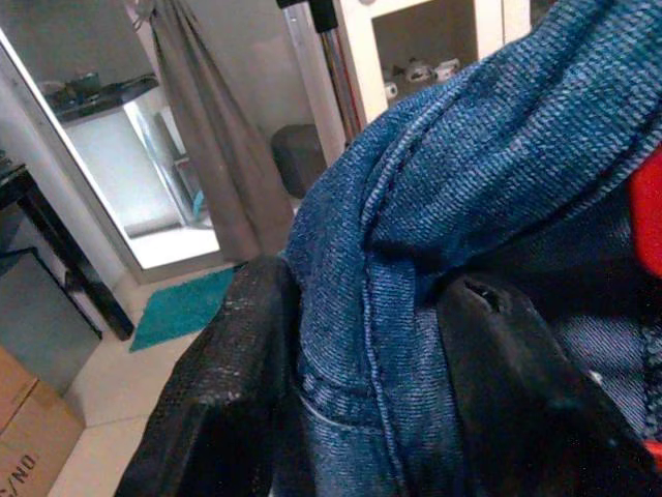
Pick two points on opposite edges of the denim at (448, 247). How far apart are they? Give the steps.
True size ≈ 7.3 cm
Edges: (288, 247), (630, 247)
Size in pixels = 630 − 288 = 342 px
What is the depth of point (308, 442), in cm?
8.3
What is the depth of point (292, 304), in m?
0.086
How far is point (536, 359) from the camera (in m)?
0.065
